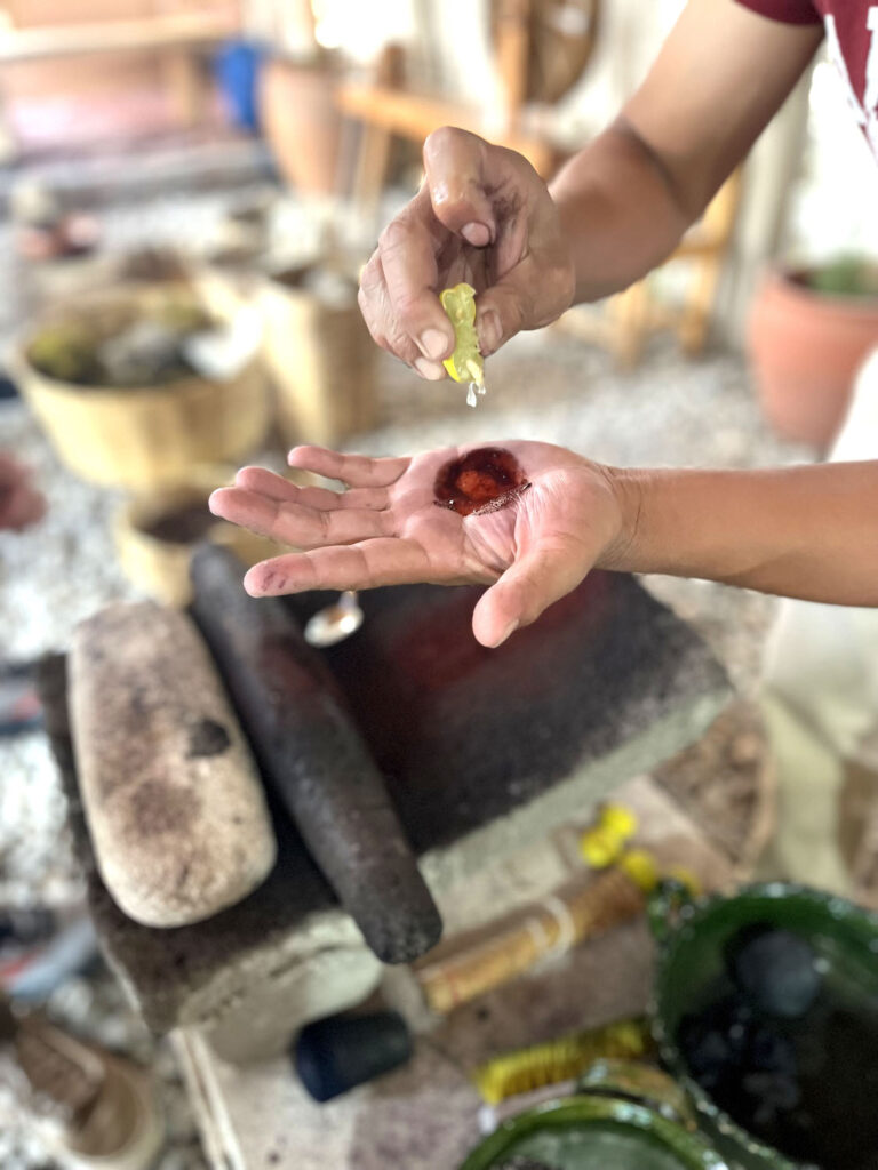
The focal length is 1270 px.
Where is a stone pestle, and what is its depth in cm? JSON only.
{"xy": [314, 760], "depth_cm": 93.9}
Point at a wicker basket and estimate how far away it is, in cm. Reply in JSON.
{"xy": [145, 415], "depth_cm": 184.5}
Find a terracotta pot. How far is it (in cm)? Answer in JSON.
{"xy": [302, 125], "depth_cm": 337.2}
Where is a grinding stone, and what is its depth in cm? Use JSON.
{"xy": [164, 768], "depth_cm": 94.1}
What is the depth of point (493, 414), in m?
2.31
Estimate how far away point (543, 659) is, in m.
1.06
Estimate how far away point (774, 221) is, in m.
2.44
